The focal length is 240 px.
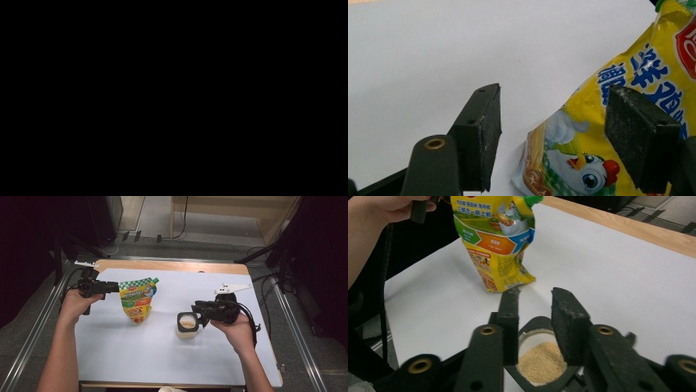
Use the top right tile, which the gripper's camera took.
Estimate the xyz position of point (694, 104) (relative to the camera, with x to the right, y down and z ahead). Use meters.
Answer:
(0.088, 0.003, 0.118)

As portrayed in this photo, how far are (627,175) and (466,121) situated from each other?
0.11 meters

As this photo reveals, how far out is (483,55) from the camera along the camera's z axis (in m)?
0.28

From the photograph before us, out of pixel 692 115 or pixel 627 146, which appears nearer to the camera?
pixel 627 146

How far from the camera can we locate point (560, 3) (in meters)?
0.40

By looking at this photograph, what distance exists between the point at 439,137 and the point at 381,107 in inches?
6.55

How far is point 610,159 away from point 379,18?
261mm

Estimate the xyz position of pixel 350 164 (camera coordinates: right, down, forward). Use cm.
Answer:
(-13.0, 5.1, 18.4)

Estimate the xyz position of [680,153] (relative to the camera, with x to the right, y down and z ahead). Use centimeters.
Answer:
(4.7, 1.7, 6.9)

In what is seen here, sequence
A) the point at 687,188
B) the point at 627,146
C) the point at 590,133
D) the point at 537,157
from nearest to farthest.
the point at 687,188 → the point at 627,146 → the point at 590,133 → the point at 537,157

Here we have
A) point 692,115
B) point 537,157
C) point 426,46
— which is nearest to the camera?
point 692,115

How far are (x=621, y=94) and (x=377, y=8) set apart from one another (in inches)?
10.76

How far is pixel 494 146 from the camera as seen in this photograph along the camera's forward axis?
9.6 centimetres

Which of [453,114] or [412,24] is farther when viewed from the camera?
[412,24]

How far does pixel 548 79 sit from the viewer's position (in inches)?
12.02

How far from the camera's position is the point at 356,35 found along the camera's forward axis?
23.6 centimetres

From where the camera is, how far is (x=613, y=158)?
0.15m

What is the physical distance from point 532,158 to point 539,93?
10.7 cm

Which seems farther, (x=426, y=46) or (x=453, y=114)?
(x=426, y=46)

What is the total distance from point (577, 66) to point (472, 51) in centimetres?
15.1

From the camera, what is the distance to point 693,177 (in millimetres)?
59

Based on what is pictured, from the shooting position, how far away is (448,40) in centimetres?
27.4

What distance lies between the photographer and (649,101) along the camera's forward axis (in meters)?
0.09
